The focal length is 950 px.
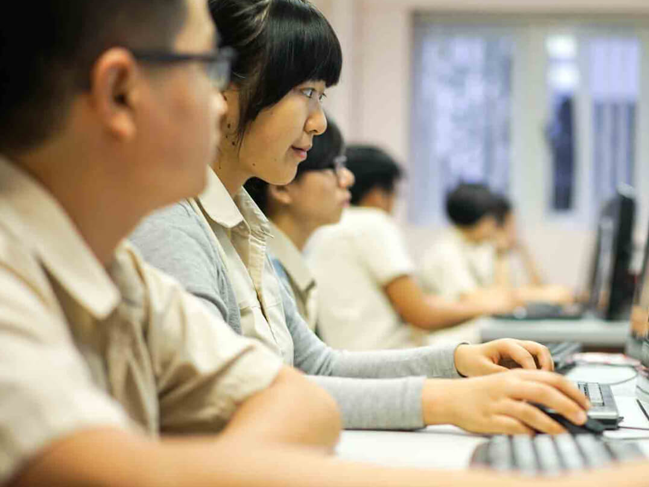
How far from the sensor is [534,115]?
17.7 feet

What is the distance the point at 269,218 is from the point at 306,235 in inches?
4.9

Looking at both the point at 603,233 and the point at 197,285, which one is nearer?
the point at 197,285

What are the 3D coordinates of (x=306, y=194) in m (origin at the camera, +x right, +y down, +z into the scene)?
(-0.05, -0.12, 2.40)

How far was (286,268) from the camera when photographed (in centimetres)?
201

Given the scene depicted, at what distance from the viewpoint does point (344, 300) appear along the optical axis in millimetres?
3156

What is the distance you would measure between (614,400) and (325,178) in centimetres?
116

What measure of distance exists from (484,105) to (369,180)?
2144 mm

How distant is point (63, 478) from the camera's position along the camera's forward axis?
643 mm

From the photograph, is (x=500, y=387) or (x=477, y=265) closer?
(x=500, y=387)

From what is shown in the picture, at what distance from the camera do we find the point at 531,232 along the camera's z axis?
5497 millimetres

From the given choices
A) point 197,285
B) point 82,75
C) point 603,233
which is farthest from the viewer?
point 603,233

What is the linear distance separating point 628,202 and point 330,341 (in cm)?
105

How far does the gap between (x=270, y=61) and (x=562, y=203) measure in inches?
167

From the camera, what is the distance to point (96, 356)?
2.87 feet

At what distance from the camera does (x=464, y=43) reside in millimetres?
5498

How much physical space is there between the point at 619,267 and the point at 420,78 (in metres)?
2.69

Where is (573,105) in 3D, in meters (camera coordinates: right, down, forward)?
(1.43, -0.79, 5.36)

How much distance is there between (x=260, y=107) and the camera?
1.49 meters

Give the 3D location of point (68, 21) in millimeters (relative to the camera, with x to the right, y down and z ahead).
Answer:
(-211, -183, 790)

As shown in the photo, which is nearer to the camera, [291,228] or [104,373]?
[104,373]

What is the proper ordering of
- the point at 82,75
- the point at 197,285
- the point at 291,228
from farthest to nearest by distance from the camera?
the point at 291,228 → the point at 197,285 → the point at 82,75

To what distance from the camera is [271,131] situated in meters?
1.50
